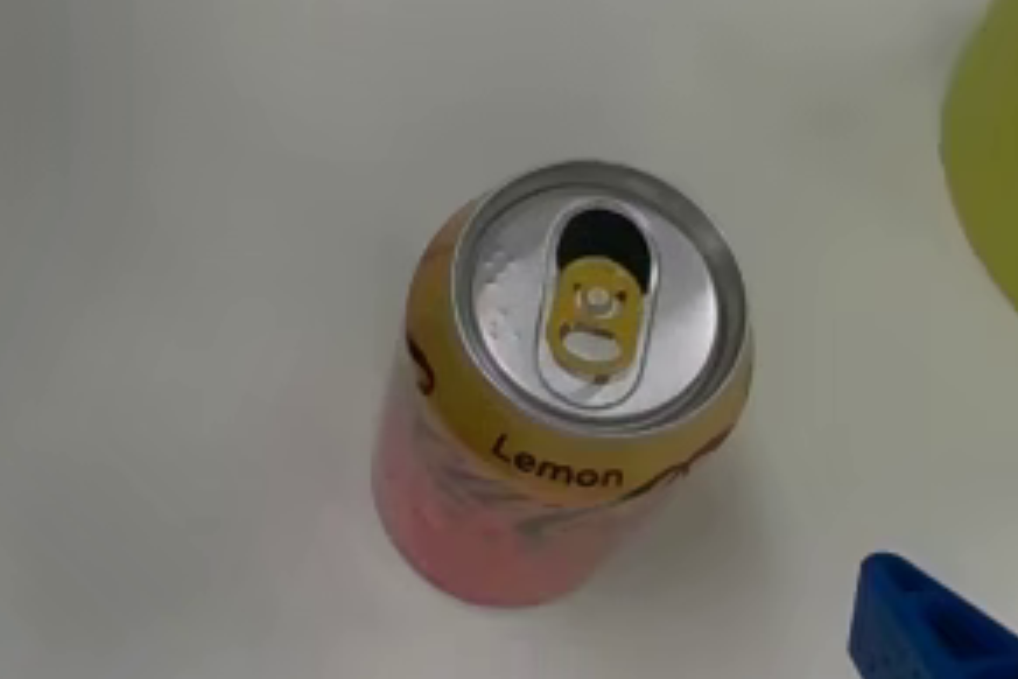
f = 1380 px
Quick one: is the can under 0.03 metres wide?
No.
